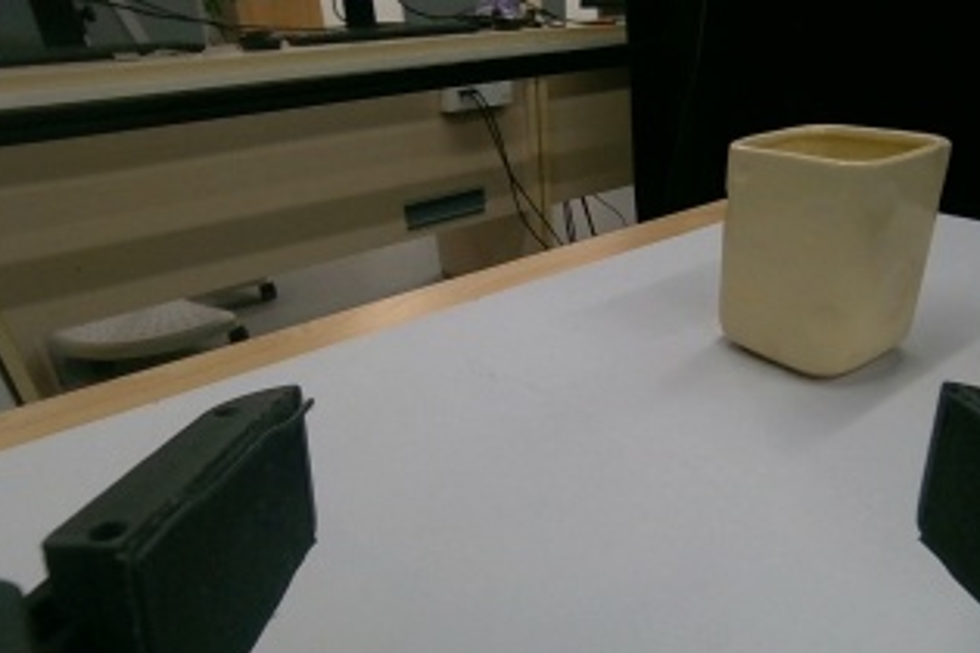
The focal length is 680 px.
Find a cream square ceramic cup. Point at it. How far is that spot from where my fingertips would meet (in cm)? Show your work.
Where the fingertips would meet: at (603, 412), depth ≈ 11.2 cm
Cream square ceramic cup: at (835, 185), depth ≈ 28.6 cm
Ahead = object depth − fingertip depth = 28.6 − 11.2 = 17.4 cm
Right of the fingertips ≈ 11.5 cm
Down from the fingertips ≈ -8.6 cm
Straight-line distance = √(ahead² + right² + down²) = √(17.4² + 11.5² + (-8.6)²) = 22.6 cm
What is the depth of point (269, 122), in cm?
125.7
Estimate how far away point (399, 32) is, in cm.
151.6
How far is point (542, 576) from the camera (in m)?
0.229
